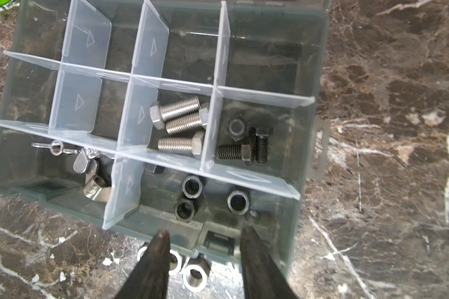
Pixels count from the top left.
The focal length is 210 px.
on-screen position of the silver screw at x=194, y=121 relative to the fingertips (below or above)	above
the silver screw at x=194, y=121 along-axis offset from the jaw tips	12 centimetres
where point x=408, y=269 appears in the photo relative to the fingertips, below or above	below
